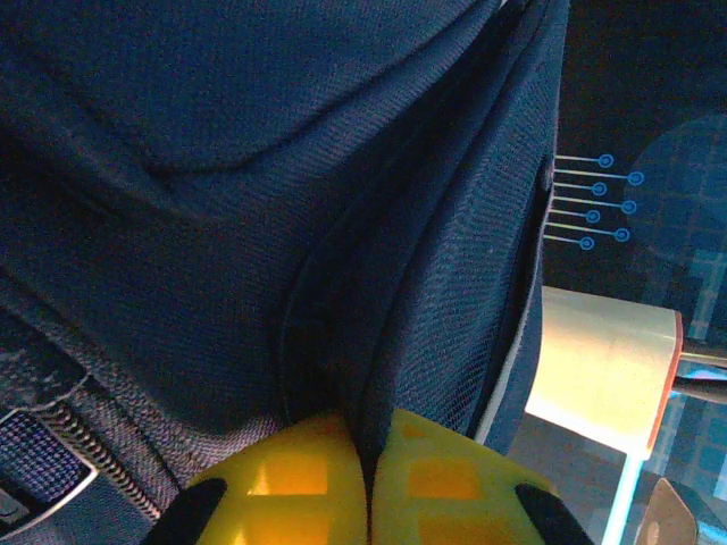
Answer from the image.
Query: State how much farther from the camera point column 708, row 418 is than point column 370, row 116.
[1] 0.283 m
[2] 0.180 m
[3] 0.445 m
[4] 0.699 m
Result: 3
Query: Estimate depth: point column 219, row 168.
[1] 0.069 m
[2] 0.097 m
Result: 1
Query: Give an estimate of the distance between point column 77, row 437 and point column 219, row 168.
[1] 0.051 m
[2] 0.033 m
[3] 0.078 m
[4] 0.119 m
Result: 1
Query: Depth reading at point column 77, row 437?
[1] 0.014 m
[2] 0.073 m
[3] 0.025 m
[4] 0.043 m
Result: 2
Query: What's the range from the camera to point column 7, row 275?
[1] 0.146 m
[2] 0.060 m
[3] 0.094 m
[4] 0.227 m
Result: 2
